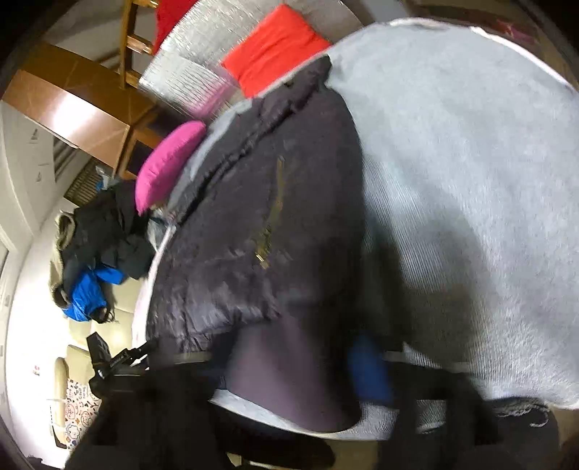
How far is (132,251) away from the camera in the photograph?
2.216ft

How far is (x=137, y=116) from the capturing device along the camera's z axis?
0.74 meters

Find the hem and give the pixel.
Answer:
(285, 368)

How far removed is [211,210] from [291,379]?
300 mm

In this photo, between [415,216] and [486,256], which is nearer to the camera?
[486,256]

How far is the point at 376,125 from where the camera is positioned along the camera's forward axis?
0.17 metres

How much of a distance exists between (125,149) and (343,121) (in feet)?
3.92

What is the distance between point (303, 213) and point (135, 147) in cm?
117.1

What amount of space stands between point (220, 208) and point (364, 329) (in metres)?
0.27

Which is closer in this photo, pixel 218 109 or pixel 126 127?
pixel 126 127

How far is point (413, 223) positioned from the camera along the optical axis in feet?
0.38

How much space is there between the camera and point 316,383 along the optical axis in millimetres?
93

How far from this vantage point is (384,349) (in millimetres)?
94

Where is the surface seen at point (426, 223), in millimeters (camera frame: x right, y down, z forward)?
(73, -17, 108)

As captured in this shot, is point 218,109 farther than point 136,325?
Yes

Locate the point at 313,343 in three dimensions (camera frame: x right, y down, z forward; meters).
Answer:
(0.009, 0.043, 0.102)

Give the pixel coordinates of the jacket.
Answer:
(261, 231)

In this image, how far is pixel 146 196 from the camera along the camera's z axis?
25.16 inches

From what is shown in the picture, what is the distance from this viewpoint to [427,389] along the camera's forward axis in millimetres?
68
